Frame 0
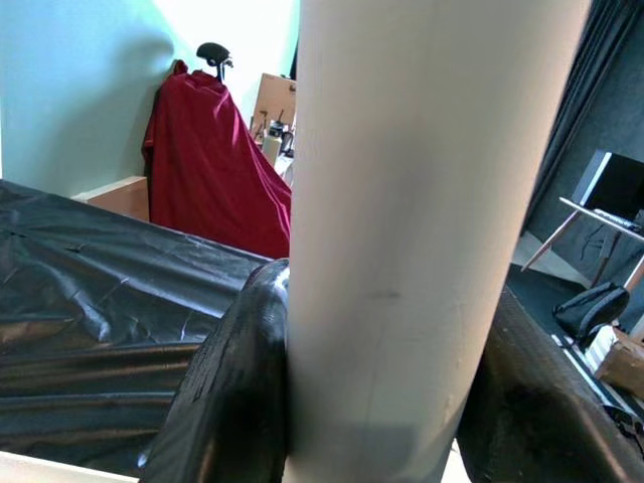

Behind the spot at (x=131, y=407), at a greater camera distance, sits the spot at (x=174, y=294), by 19.3cm.
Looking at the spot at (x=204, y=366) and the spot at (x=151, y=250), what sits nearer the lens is the spot at (x=204, y=366).
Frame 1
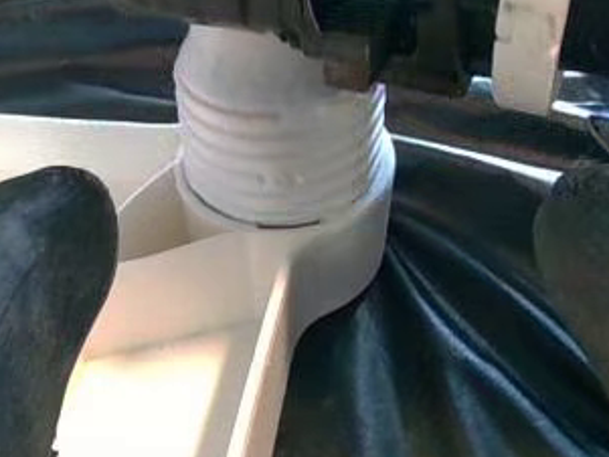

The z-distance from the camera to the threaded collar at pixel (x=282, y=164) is 17.5cm.
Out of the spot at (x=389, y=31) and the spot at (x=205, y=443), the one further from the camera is the spot at (x=205, y=443).
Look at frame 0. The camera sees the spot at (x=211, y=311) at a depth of 54.0cm.
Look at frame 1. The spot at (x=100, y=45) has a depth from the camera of 30.4cm.
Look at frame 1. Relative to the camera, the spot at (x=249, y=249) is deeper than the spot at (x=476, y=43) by 5.5cm.
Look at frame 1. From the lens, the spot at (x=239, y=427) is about 15.4cm away.
